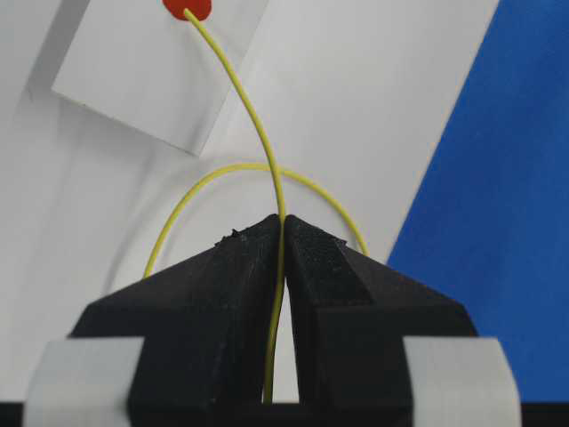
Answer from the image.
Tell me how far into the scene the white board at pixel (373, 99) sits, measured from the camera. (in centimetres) 22.7 centimetres, roughly.
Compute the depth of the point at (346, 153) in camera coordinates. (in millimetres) Close to 226 millimetres.
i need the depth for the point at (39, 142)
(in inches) About 8.0 inches from the camera.
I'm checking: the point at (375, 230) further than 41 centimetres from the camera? nope
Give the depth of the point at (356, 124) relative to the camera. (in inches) Roughly 8.9 inches.
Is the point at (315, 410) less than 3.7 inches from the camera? yep
